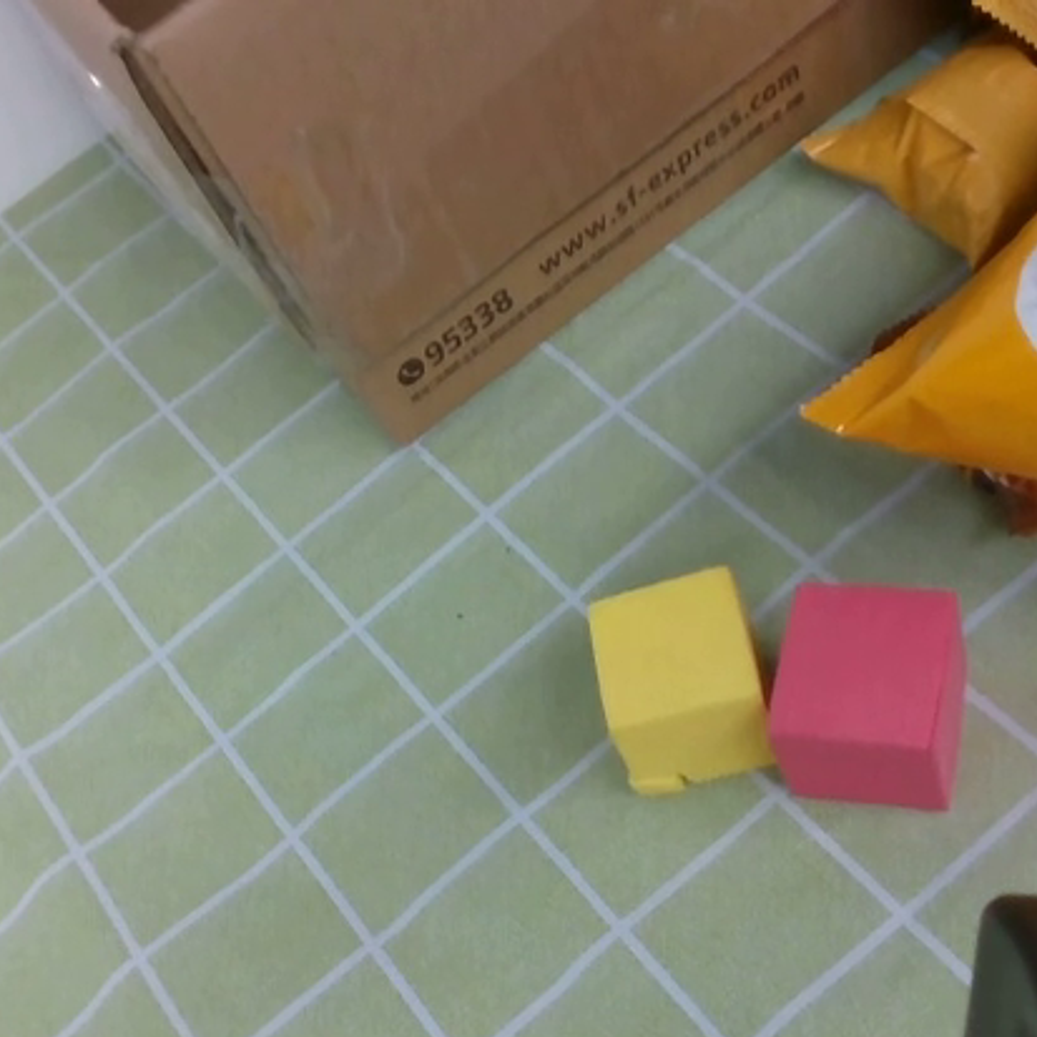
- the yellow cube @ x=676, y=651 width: 35 mm
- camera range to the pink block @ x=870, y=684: 323 mm
